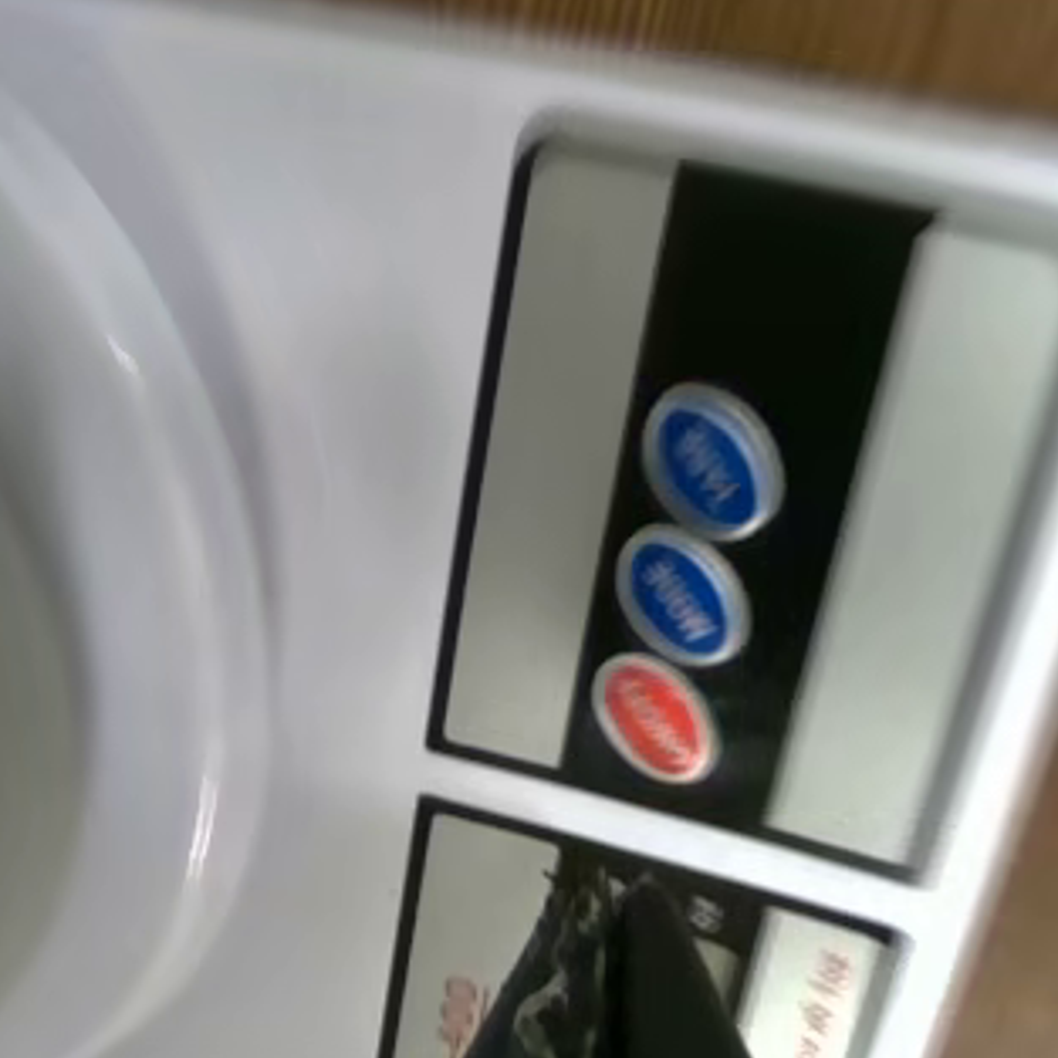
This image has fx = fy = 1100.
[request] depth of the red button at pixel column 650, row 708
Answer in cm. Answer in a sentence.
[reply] Measured from the camera, the red button at pixel column 650, row 708 is 11.9 cm away.
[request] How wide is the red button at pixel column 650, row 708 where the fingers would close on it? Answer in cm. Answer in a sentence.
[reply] The red button at pixel column 650, row 708 has a width of 1.1 cm.
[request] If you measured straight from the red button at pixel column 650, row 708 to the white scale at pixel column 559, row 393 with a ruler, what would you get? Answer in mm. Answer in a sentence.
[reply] Measured in 3D, the distance from the red button at pixel column 650, row 708 to the white scale at pixel column 559, row 393 is 35 mm.
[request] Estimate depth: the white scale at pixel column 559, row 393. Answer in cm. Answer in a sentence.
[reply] The camera is separated from the white scale at pixel column 559, row 393 by 11.1 cm.
